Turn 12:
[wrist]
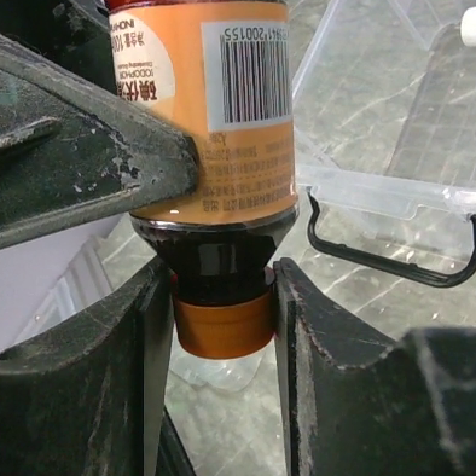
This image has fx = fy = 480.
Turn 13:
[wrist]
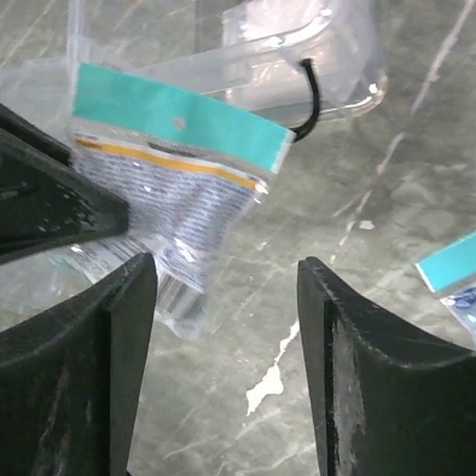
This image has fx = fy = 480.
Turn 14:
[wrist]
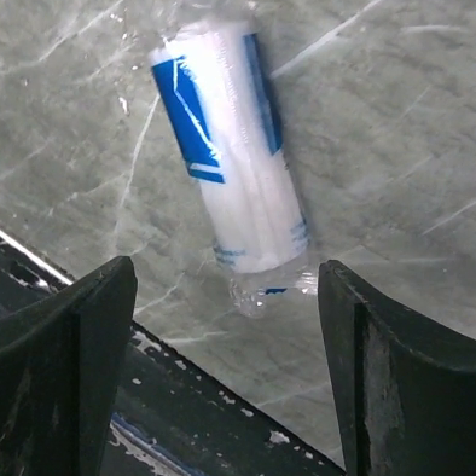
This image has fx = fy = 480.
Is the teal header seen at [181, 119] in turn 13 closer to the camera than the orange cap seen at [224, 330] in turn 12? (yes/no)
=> No
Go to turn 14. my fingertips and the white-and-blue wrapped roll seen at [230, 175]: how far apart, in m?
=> 0.027 metres
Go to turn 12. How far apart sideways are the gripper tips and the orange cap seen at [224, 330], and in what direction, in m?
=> 0.002 metres to the left
